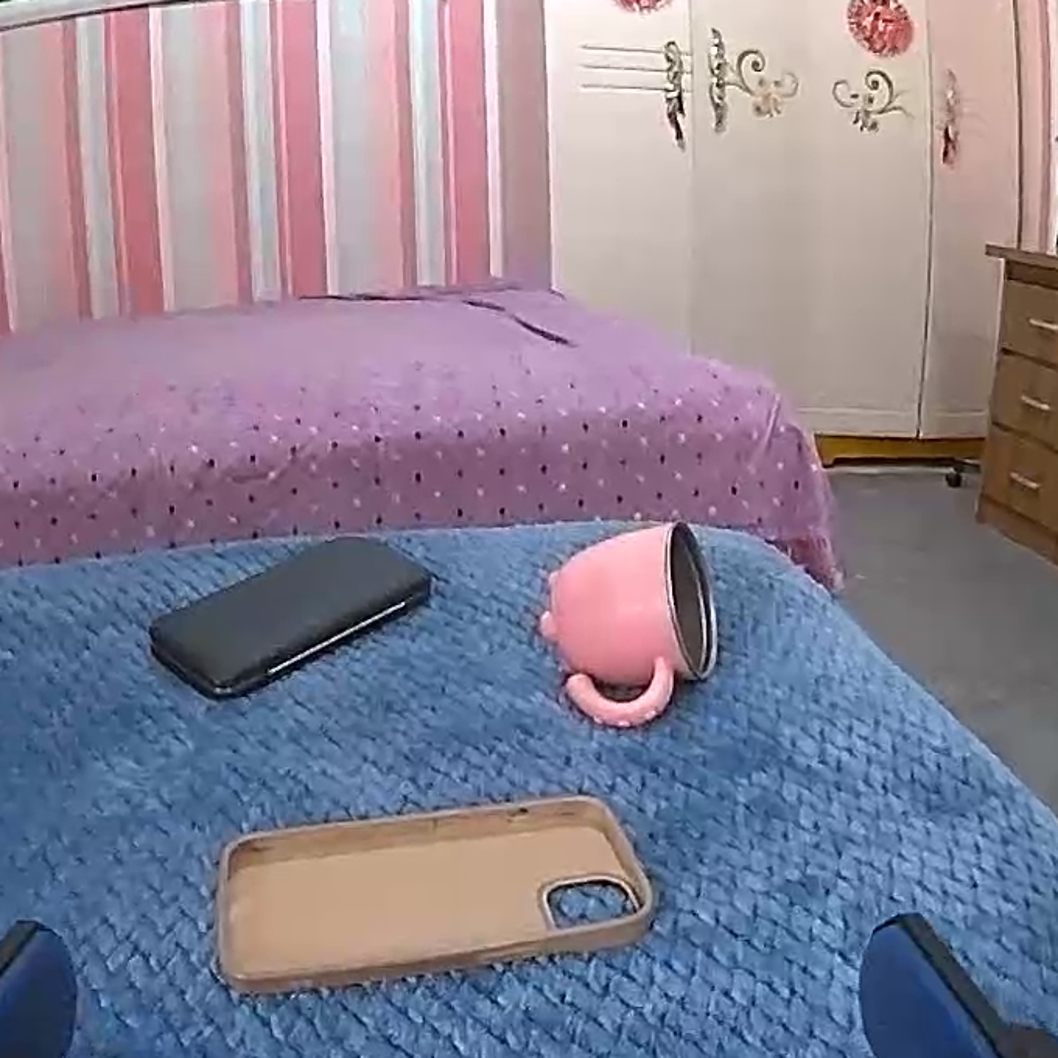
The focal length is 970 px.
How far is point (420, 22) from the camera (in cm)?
255.4
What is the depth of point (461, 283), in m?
2.93
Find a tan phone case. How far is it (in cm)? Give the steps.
Pixel: (441, 890)
Endpoints: (217, 918), (644, 869)
Size in the image = √((644 − 217)² + (918 − 869)²) = 430 px
Real size ≈ 15.5 cm
Depth = focal length × real size / size in the image = 970 × 15.5 / 430 = 35.0 cm
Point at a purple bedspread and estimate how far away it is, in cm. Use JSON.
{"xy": [441, 405], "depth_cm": 117.4}
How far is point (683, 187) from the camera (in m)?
2.34
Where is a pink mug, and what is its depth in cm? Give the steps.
Pixel: (630, 602)
Endpoints: (599, 542), (668, 703)
Size in the image = √((668 − 599)² + (703 − 542)²) = 175 px
Real size ≈ 8.4 cm
Depth = focal length × real size / size in the image = 970 × 8.4 / 175 = 46.6 cm
